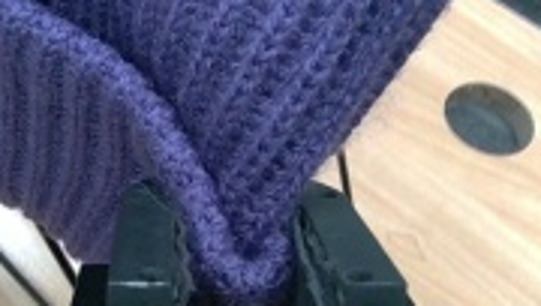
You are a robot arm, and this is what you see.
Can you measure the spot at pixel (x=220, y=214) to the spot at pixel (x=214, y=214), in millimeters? approximately 1 mm
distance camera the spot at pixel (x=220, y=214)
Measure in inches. approximately 4 in
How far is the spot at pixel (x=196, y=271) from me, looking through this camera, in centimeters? approximately 9 cm
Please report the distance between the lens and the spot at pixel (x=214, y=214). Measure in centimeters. approximately 9 cm
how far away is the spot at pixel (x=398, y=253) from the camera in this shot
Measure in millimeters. approximately 328 mm
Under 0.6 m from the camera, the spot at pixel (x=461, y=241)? yes
